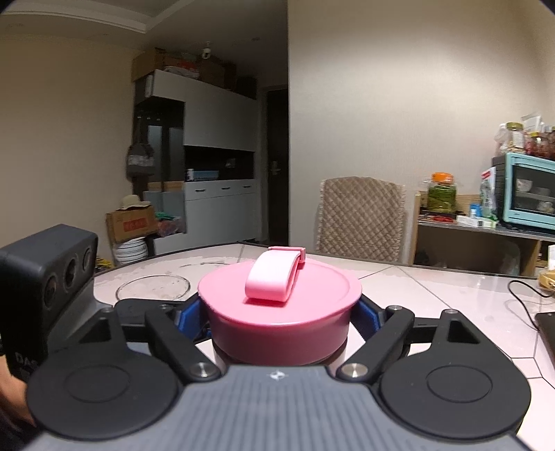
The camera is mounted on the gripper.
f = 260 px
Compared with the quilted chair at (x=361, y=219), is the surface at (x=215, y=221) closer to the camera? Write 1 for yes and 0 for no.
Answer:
0
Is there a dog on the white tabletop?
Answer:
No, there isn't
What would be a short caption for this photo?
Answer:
Black gripper at a pink lid
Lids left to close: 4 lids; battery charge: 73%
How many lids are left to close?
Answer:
4 lids
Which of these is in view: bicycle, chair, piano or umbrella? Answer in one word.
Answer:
Chair
